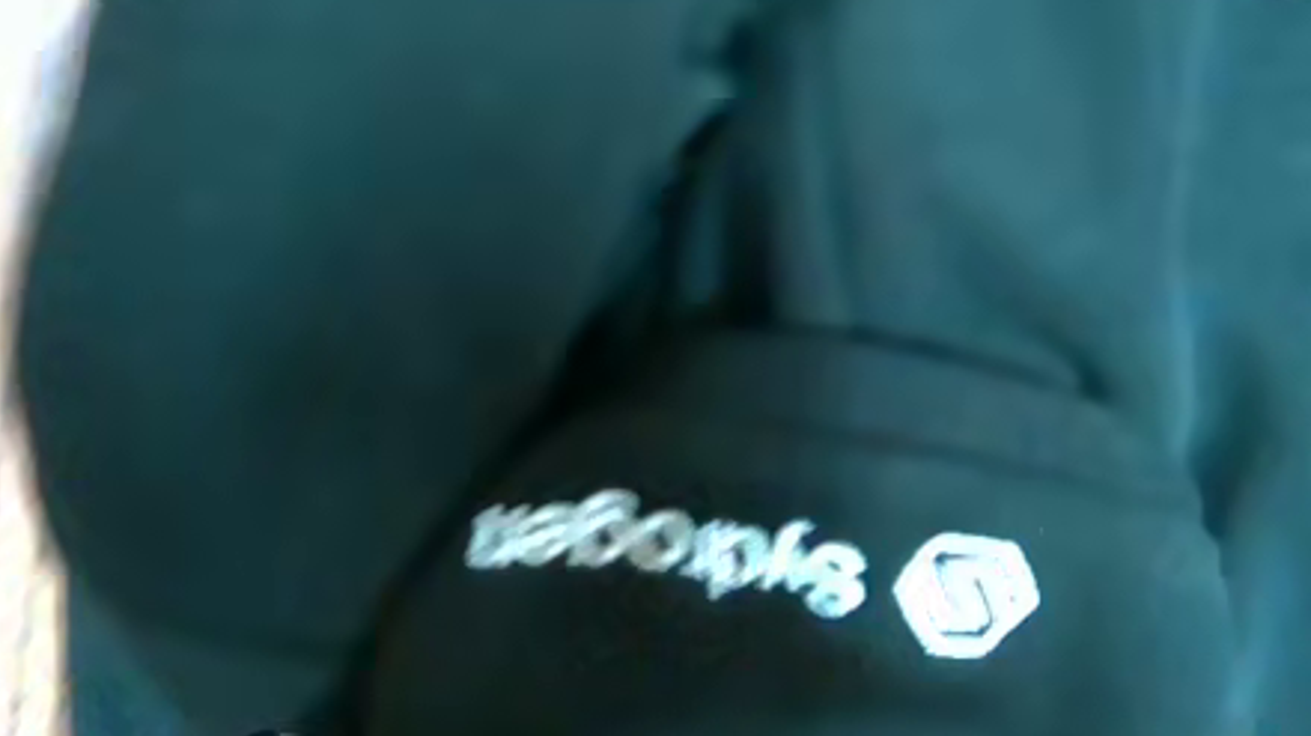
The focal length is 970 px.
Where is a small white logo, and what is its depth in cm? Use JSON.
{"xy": [966, 588], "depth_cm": 12.8}
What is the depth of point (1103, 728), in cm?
13.0
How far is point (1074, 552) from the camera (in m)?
0.132
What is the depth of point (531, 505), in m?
0.125
